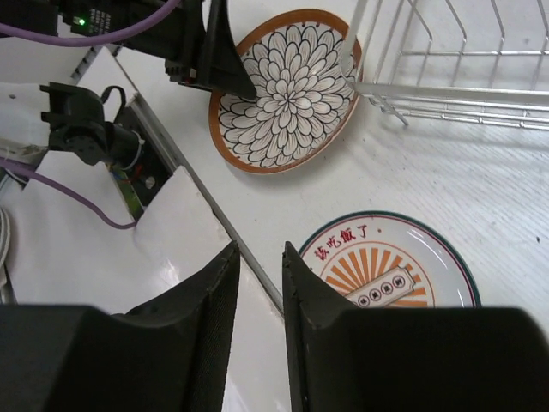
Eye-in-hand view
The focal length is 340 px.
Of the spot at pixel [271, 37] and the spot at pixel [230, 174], the spot at pixel [230, 174] is lower.
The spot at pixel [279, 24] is 0.027 meters above the tabletop.
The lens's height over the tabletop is 0.336 meters.
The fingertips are 0.210 meters off the tabletop.
